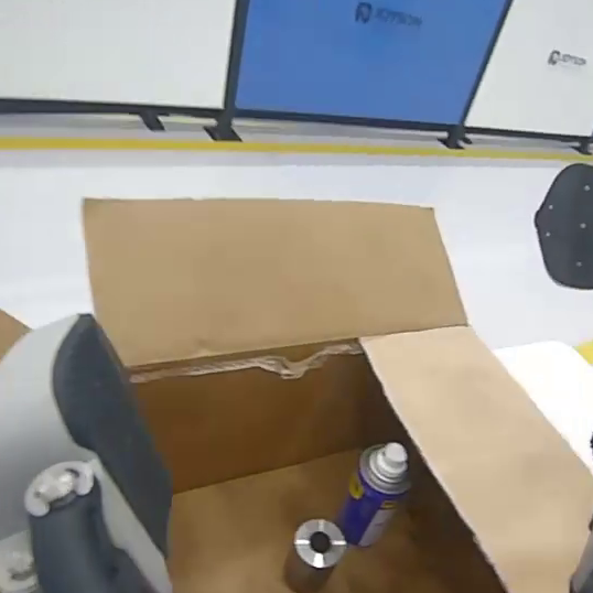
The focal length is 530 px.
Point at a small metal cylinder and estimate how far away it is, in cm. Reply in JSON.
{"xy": [317, 548], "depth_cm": 39.4}
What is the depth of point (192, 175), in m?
2.089
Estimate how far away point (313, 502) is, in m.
0.473
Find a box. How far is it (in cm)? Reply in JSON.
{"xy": [278, 338], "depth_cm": 38.7}
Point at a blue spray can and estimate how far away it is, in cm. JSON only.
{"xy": [380, 480], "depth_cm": 39.8}
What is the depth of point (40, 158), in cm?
187.2
